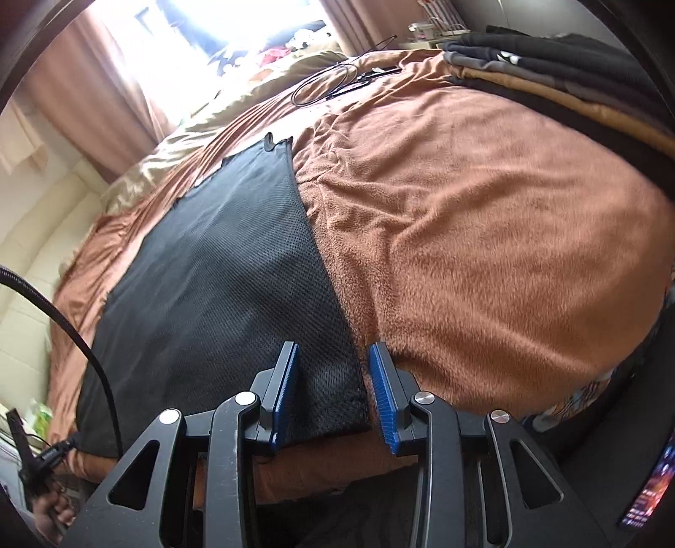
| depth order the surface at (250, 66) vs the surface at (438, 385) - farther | the surface at (250, 66) |
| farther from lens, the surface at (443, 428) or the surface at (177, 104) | the surface at (177, 104) |
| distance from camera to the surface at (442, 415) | 7 centimeters |
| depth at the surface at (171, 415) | 6 centimeters |
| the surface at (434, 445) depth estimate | 6 centimeters |
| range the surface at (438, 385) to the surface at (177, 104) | 184 centimeters |
